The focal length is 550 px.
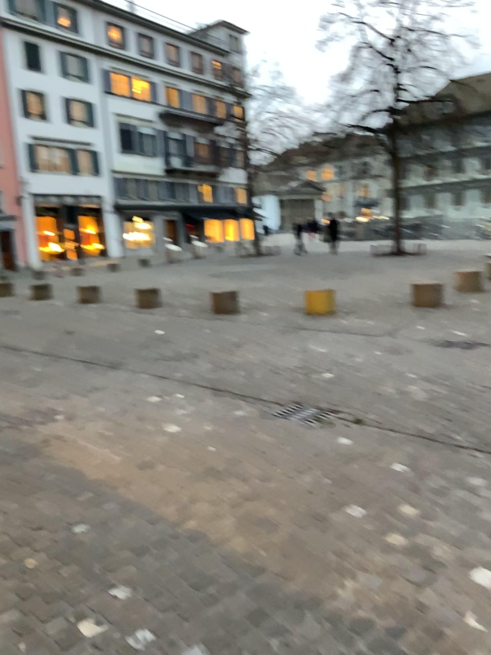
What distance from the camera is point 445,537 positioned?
2.50m

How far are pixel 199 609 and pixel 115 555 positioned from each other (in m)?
0.57

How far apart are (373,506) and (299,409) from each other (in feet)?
5.72

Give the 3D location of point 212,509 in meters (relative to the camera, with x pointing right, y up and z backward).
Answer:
(-0.17, -1.00, -2.89)

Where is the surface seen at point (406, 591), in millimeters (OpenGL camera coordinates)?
(634, -1058, -2139)

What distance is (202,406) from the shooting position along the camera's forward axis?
4.74m

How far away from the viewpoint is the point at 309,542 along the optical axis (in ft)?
8.27

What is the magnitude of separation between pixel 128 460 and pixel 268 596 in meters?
1.70

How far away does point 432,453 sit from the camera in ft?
11.5

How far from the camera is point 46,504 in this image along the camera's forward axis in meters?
3.02

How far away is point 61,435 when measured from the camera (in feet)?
13.6

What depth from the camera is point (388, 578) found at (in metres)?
2.22

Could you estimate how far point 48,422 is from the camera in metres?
4.47

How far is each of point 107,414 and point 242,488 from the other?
1.88 meters

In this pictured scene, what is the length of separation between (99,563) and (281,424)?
2.02m

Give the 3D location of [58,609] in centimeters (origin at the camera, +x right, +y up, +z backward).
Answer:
(-72, -112, -213)

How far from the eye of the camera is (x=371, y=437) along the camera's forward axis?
3.82 metres
